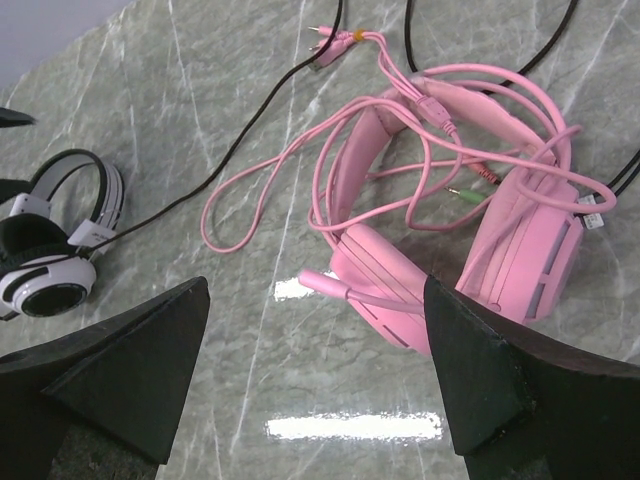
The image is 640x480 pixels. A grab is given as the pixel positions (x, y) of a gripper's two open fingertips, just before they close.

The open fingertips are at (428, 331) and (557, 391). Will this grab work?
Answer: No

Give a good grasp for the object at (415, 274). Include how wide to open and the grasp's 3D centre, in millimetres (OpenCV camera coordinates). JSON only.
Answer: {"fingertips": [[379, 326], [397, 243]], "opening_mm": 51, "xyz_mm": [37, 28, 237]}

